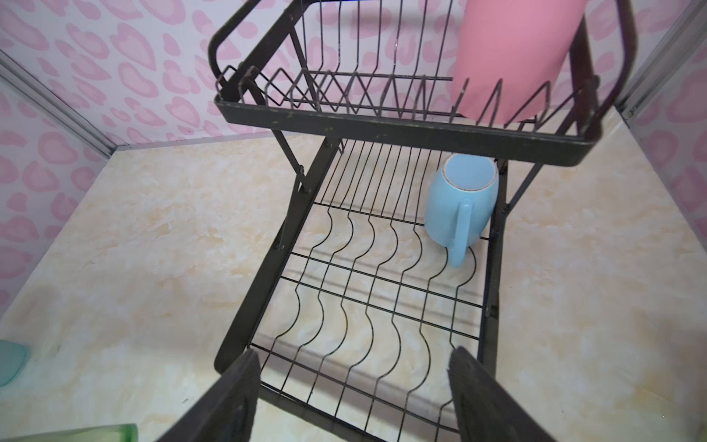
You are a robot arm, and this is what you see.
How far does the arm still need to advance before the fingertips are even with the light blue mug seen at (459,206) (centimeters)? -> Approx. 18.9 centimetres.
What lateral offset do the fingertips have to make up to be aligned with the light blue mug seen at (459,206) (centimeters)? -> Right by 11.8 centimetres.
